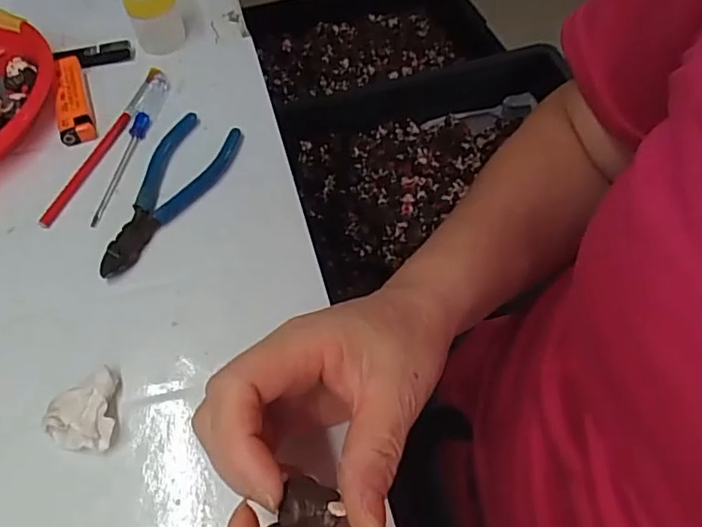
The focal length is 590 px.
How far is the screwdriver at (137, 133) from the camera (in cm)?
39.6
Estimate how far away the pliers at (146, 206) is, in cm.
36.9
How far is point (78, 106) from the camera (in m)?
0.415
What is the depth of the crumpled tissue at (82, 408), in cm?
29.6
